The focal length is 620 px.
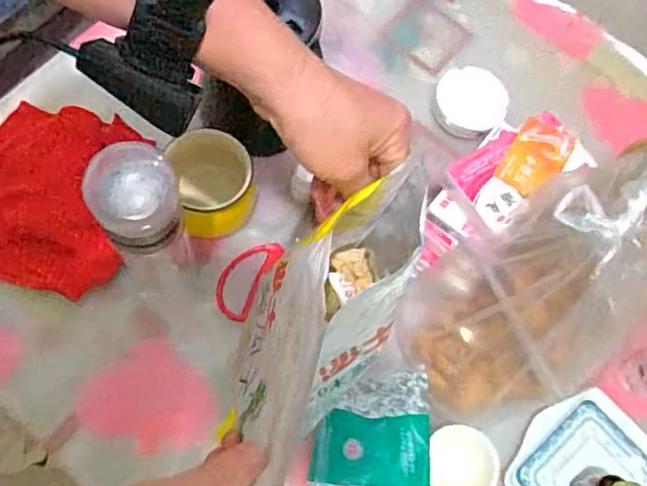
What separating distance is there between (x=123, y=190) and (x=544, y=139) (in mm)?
415

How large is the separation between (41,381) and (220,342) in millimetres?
178

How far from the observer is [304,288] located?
344mm

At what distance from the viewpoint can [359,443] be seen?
0.53m

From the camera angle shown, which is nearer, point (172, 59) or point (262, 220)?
point (172, 59)

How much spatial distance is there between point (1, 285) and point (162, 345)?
0.574ft

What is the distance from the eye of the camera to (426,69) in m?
0.77

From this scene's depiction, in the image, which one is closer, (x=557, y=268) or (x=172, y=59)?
(x=172, y=59)

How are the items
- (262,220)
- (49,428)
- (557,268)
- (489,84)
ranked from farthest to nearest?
(489,84) → (262,220) → (49,428) → (557,268)

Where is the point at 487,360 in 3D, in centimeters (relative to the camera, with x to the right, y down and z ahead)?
(15.3, 11.0, 58.9)

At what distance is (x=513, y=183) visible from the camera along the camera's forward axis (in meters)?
0.61

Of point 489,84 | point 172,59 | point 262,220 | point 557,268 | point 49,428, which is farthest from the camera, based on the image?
point 489,84

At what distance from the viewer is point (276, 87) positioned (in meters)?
0.33

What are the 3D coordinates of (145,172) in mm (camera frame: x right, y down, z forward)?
(-126, -50, 432)

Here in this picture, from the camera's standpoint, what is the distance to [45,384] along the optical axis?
591 millimetres

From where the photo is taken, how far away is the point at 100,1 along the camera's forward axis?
0.30m

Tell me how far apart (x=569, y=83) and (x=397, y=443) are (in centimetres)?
51.1

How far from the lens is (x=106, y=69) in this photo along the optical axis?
0.34 meters

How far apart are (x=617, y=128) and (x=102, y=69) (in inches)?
25.18

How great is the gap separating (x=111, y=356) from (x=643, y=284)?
540 millimetres

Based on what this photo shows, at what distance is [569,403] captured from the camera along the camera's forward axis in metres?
0.63

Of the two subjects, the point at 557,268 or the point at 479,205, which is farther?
the point at 479,205

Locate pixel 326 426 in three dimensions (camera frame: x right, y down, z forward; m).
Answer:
(0.002, 0.159, 0.538)
